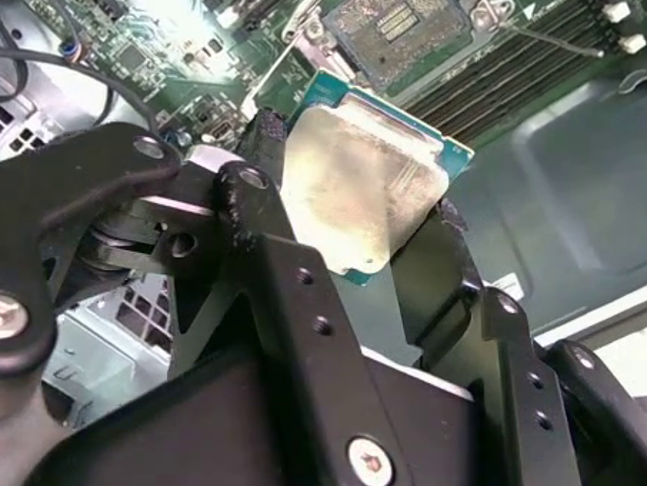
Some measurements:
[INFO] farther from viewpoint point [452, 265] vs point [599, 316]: point [599, 316]
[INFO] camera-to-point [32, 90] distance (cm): 32.3
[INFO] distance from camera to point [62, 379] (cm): 33.3
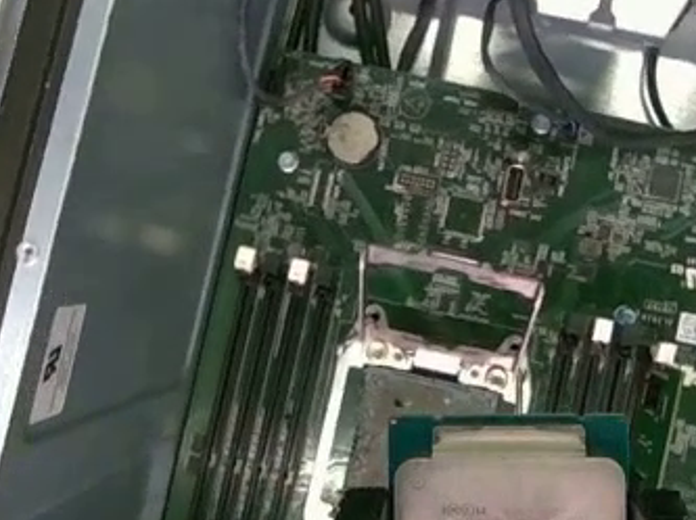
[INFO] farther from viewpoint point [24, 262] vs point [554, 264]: point [554, 264]
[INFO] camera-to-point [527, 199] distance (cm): 31.7
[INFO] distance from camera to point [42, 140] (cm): 18.8
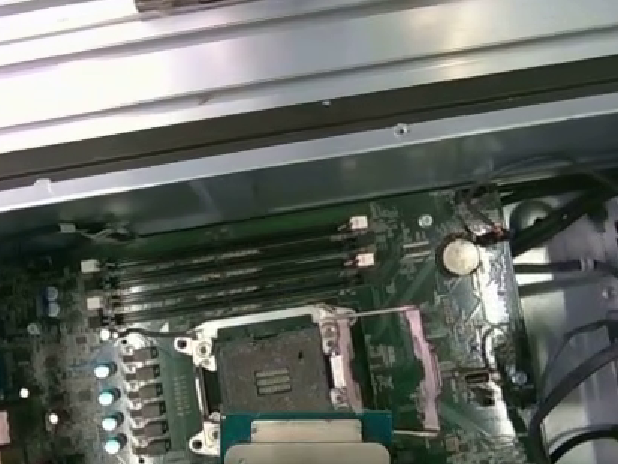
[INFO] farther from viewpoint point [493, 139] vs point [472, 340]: point [472, 340]
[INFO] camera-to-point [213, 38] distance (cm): 37.4
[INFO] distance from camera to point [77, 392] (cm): 31.9
